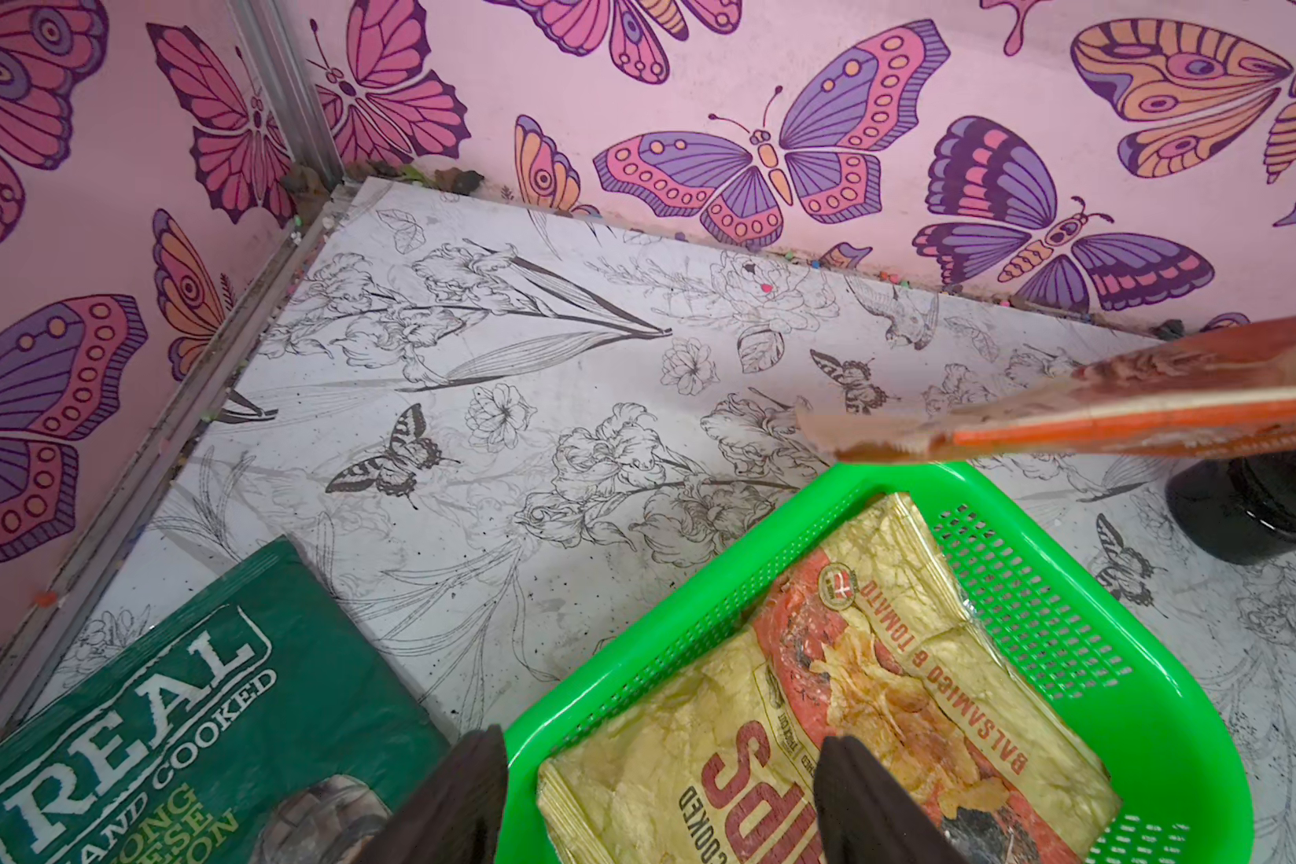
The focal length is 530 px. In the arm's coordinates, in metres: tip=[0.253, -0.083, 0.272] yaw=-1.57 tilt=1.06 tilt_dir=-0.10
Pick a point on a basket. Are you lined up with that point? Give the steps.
Basket: at (1142, 653)
Where the gripper would land if lowered vertically: (598, 805)
Offset right in the picture ~ 0.307 m
Offset up in the picture ~ 0.068 m
Picture right, in the arm's axes = (cos(yaw), sin(yaw)) = (cos(-1.57), sin(-1.57)) = (0.001, -1.000)
Picture up, in the arm's axes = (-sin(yaw), cos(yaw)) = (1.000, 0.001)
Move = offset right * picture right + offset up * picture up = 0.307 * (0.001, -1.000) + 0.068 * (1.000, 0.001) = (0.068, -0.307) m
Target = tip + move = (0.253, -0.083) + (0.068, -0.307) = (0.321, -0.390) m
Length of the move = sqrt(0.068**2 + (-0.307)**2) = 0.314 m
Lined up (within 0.02 m)? 0.314 >= 0.02, so no
